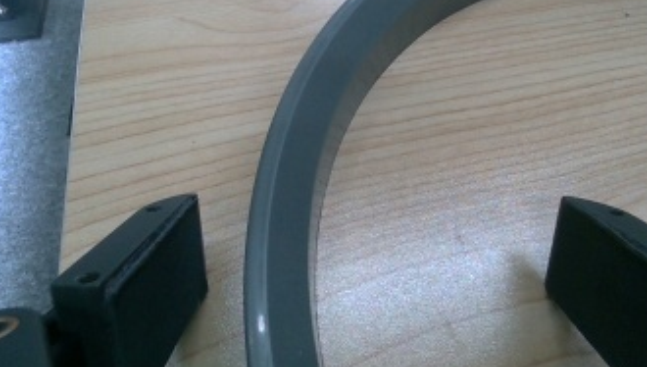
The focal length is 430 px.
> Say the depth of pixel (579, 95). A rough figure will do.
13 cm from the camera.
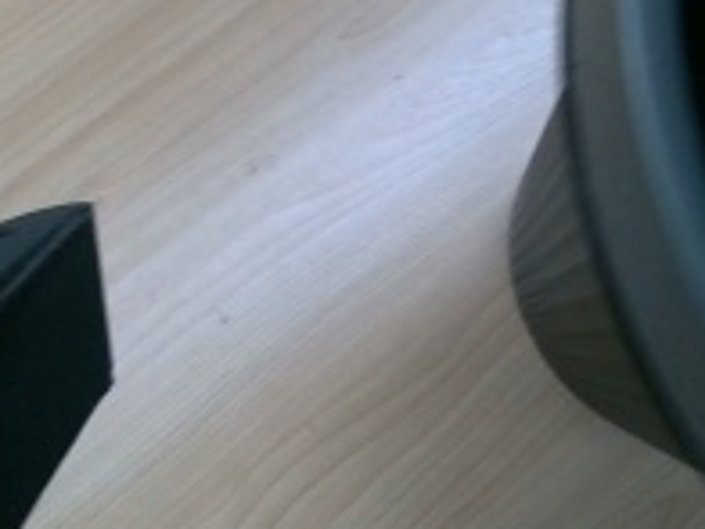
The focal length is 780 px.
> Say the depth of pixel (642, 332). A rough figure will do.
13 cm from the camera.
